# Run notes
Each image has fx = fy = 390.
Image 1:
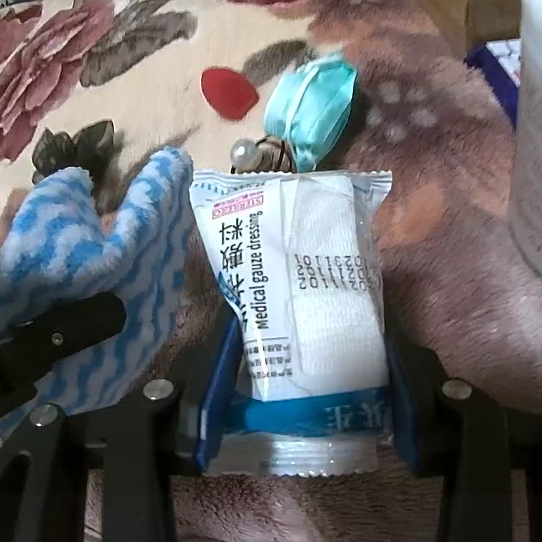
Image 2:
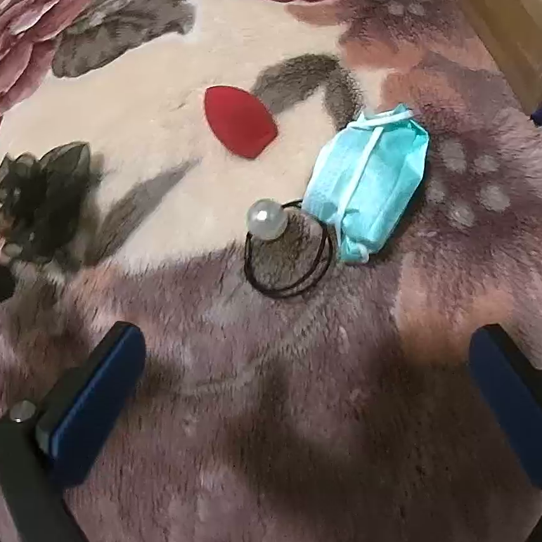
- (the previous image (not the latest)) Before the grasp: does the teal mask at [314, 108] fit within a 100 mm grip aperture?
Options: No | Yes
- Yes
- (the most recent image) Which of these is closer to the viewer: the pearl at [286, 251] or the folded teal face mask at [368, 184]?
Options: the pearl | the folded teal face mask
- the folded teal face mask
